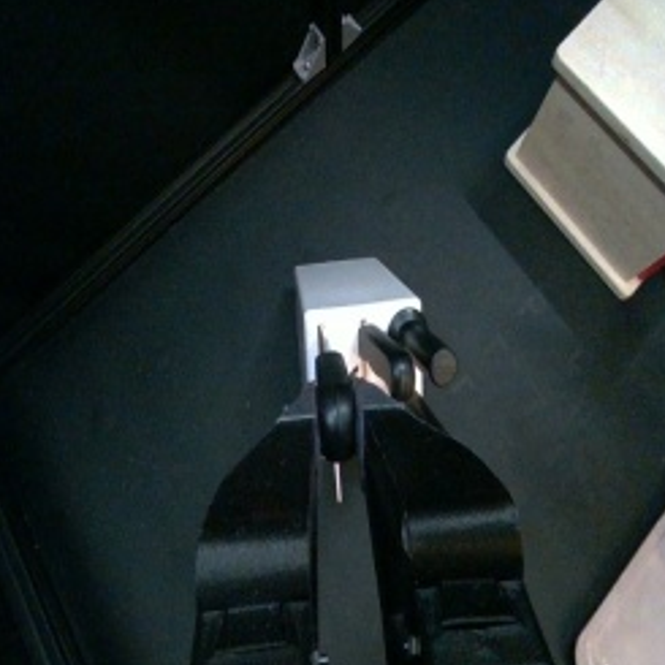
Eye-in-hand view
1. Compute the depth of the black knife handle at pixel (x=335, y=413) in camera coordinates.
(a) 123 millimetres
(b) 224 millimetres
a
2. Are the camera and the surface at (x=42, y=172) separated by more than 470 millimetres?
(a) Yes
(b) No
b
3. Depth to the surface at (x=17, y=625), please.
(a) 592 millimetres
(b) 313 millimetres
b
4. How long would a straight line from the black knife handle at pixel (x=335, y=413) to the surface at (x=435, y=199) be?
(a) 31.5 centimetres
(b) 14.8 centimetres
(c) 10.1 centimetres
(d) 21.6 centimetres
a
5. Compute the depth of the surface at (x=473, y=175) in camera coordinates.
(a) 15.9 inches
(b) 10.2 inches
a
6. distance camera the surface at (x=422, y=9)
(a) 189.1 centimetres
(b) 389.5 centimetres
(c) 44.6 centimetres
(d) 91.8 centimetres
c
